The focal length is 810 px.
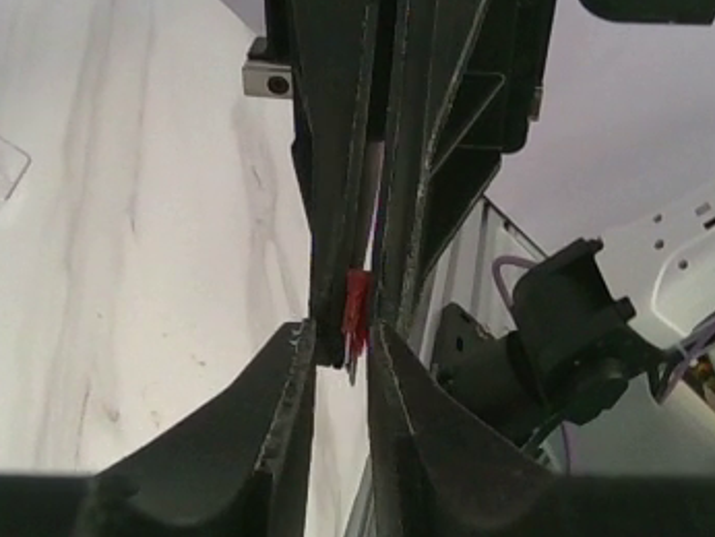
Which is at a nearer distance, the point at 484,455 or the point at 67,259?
the point at 484,455

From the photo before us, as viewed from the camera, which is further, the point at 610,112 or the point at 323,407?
the point at 610,112

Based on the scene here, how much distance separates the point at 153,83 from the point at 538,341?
303 mm

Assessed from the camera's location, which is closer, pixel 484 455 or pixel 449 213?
pixel 484 455

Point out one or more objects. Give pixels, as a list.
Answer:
- red fuse (354, 321)

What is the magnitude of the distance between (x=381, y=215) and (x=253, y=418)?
0.225ft

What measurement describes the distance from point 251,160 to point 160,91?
0.255ft

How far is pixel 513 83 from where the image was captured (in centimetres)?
20.2

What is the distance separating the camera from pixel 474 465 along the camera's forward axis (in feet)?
0.27

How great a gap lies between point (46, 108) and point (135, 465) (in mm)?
413

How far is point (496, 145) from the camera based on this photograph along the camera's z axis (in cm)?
21.0

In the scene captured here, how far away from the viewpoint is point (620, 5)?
263 millimetres

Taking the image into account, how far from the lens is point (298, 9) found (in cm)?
16.0

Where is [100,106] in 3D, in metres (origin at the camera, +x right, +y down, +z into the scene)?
(-0.157, -0.099, 0.484)

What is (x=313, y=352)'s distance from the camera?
143mm

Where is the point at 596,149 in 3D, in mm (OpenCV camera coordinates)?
(226, -113, 766)

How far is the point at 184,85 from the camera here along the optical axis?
56.2cm

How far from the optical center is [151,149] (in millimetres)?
495
